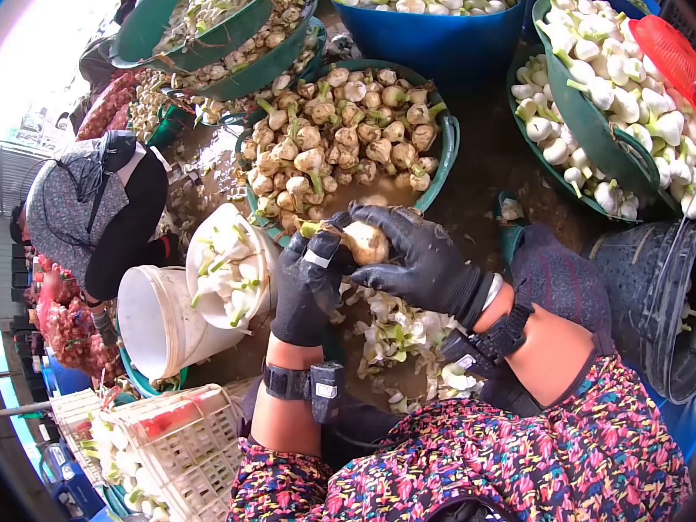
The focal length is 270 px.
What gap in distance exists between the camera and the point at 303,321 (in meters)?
0.272

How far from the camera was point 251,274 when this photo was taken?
0.577 meters

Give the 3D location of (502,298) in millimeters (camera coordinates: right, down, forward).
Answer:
(138, 35, 212)

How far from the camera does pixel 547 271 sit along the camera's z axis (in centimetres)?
26.5

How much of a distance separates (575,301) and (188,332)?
0.750m

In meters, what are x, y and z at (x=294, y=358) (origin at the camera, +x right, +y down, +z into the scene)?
(-0.059, 0.106, 0.273)

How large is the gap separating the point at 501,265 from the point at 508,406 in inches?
17.90

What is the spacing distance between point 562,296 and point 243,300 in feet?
1.924

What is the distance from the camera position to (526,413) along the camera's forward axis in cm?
24.4

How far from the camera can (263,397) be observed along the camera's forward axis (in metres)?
0.273

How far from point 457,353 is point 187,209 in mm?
1159

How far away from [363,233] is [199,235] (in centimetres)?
54.4

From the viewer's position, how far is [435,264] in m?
0.223

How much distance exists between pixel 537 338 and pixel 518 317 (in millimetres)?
30

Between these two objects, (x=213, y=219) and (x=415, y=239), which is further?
(x=213, y=219)

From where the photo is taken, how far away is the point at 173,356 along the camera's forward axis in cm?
51.7

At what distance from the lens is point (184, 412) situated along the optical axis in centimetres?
38.4

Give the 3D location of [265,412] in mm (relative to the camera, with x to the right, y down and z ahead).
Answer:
(-96, 172, 261)

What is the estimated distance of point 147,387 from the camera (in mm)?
779
